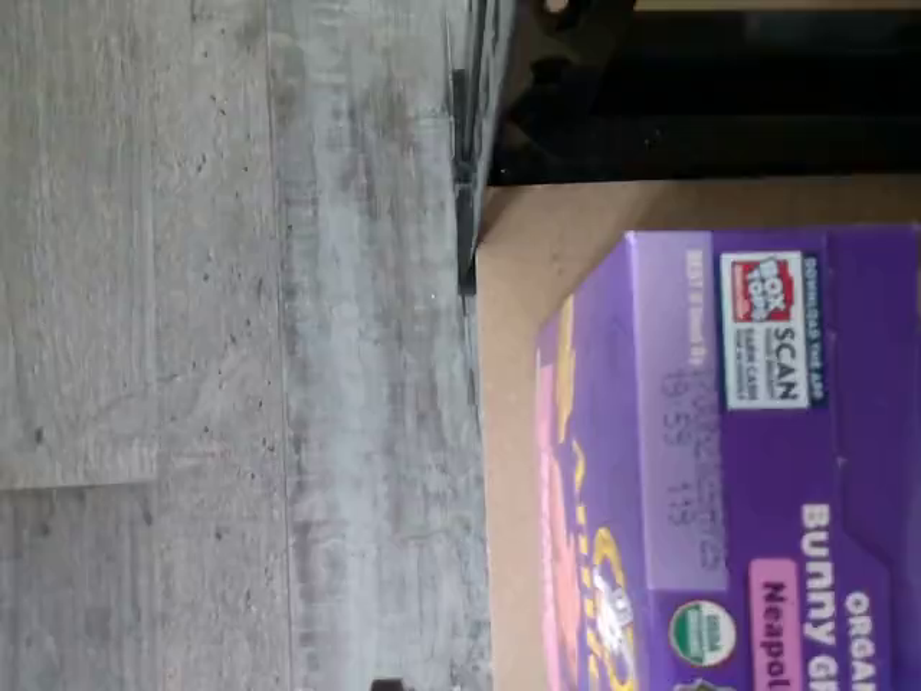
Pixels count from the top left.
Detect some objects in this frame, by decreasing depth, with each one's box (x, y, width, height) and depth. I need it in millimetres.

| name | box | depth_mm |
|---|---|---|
| brown cardboard box | [478, 177, 443, 514] | 344 |
| black metal frame | [489, 0, 432, 186] | 287 |
| purple snack box | [537, 226, 384, 465] | 136 |

